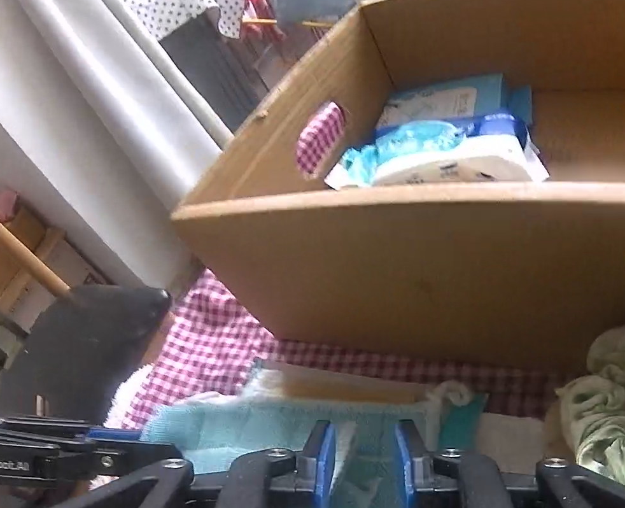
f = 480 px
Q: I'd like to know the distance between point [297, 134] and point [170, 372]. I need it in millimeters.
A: 189
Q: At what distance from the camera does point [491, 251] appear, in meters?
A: 0.161
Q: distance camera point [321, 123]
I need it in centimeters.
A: 34.0
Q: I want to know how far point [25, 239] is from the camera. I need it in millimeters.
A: 1160
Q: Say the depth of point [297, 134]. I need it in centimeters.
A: 31.9
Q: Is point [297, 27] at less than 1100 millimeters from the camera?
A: No.
